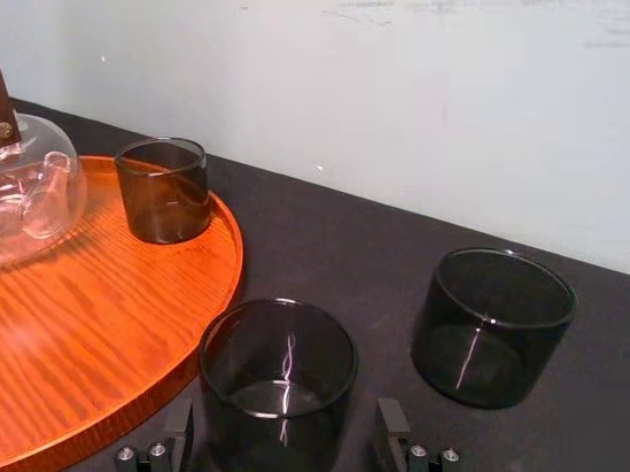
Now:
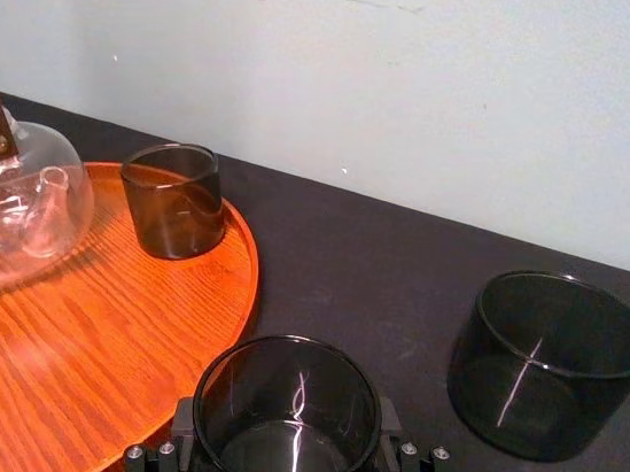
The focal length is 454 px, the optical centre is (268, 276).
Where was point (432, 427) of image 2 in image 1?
[398, 387]
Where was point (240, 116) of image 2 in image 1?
[223, 116]
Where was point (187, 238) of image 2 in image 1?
[175, 225]
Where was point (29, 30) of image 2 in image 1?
[16, 29]
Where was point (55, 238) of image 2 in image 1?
[53, 221]
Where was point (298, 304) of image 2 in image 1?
[279, 283]
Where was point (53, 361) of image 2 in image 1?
[53, 331]
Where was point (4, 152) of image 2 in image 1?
[8, 138]
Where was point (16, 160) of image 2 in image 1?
[18, 146]
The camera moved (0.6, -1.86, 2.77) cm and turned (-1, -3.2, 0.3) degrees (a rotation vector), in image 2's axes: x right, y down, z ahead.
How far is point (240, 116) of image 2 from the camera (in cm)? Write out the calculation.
In image 1: (223, 116)
Lens distortion: small
With the camera's turn undone = (223, 116) rotated by (1, 3.2, -0.3) degrees = (247, 108)
Parallax in y = 108 − 116 = -8 px, too small to triangulate
Estimated depth ≈ 44.9 cm
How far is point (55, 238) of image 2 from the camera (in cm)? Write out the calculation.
In image 1: (53, 221)
Lens distortion: small
With the camera's turn undone = (53, 221) rotated by (1, 3.2, -0.3) degrees = (83, 215)
Parallax in x = 83 − 55 = 28 px
Pixels from centre = 83 − 268 = -185 px
Depth = (focal length × move right − pixels from centre × move ahead) / parallax = (454 × 0.6 − (-185) × 2.77) / 28 = (272.4 − (-512.45)) / 28 = 784.85 / 28 = 28.0 cm
